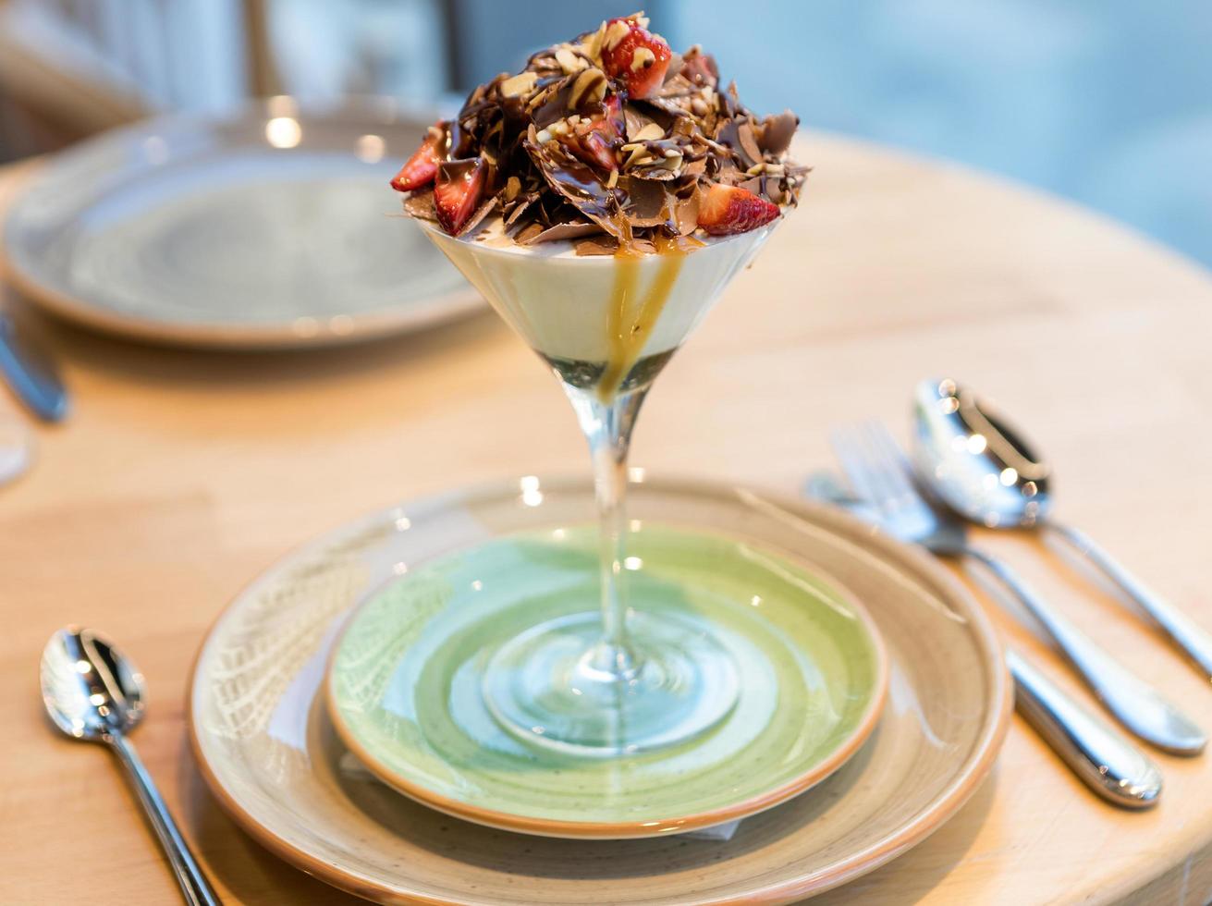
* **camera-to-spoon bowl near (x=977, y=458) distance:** 76.6 centimeters
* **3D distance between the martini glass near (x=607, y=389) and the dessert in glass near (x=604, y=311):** 5.3 centimeters
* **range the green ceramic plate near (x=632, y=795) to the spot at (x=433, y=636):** 10.7 centimeters
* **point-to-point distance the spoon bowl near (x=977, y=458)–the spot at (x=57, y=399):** 37.9 centimeters
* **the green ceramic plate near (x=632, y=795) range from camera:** 59.8 centimeters
